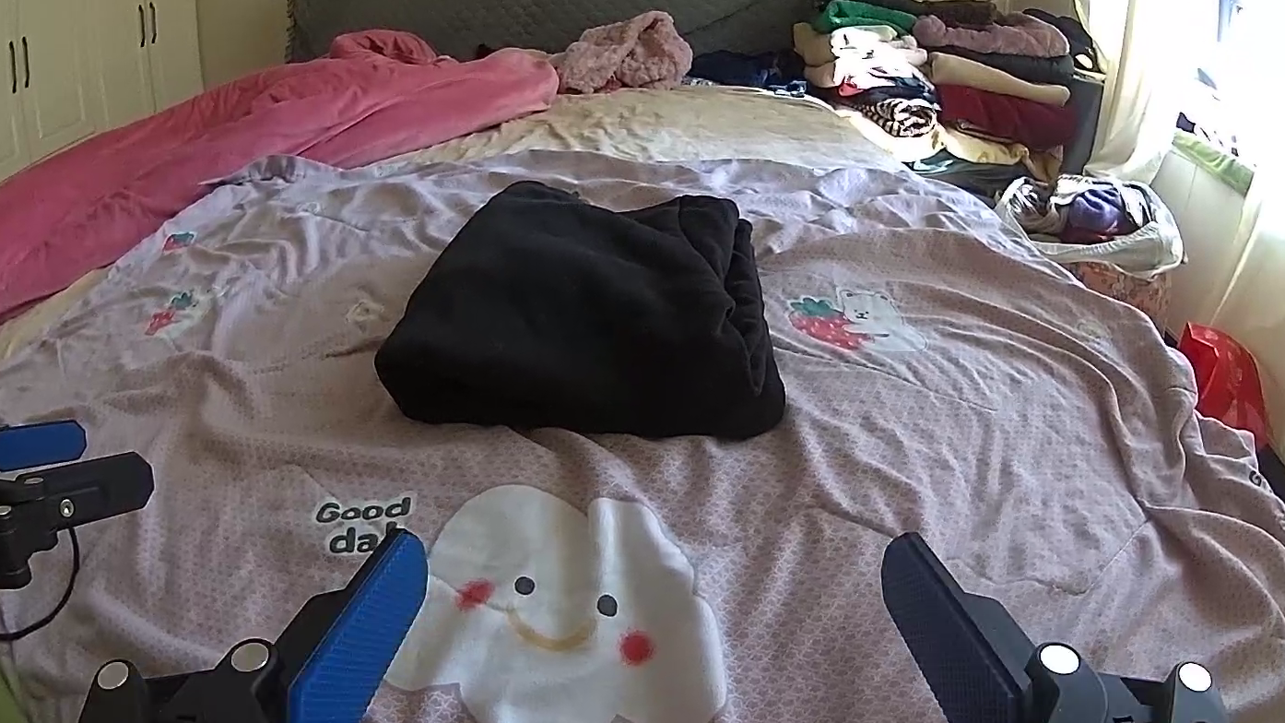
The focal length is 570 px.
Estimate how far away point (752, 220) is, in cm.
48.5
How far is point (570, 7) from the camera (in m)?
1.729
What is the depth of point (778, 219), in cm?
51.7
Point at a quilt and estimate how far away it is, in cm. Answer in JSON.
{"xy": [983, 440], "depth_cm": 26.5}
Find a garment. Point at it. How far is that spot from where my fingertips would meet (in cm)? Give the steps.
Where the fingertips would meet: at (659, 537), depth: about 12.9 cm
Garment: at (586, 320), depth: about 27.4 cm
Forward = object depth - fingertip depth = 27.4 - 12.9 = 14.5 cm
Right of the fingertips: about -3.4 cm
Down from the fingertips: about -6.6 cm
Straight-line distance = sqrt(forward^2 + right^2 + down^2) = sqrt(14.5^2 + (-3.4)^2 + (-6.6)^2) = 16.3 cm
